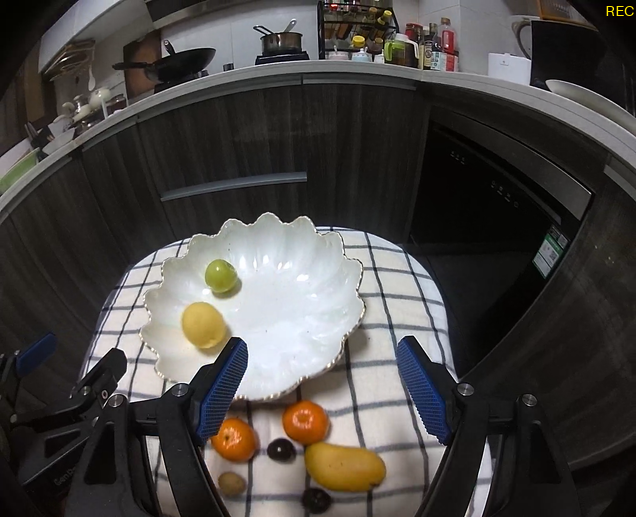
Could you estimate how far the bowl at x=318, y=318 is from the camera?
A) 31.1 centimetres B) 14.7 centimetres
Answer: A
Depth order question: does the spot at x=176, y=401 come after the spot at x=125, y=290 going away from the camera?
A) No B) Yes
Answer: A
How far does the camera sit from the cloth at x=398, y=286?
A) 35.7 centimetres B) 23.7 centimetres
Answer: A
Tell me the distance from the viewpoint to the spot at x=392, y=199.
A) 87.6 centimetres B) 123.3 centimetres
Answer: A
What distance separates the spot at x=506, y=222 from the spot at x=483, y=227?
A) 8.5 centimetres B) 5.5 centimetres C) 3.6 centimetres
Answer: A
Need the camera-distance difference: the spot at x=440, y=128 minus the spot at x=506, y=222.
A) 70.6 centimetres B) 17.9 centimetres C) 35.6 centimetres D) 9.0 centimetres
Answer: B
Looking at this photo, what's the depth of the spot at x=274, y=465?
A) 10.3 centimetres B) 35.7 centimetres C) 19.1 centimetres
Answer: C
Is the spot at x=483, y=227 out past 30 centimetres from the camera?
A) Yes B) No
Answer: A
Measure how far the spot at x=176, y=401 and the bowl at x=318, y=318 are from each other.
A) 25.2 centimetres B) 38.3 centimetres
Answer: A
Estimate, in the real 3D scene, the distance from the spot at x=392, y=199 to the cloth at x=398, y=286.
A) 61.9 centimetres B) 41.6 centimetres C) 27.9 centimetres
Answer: A
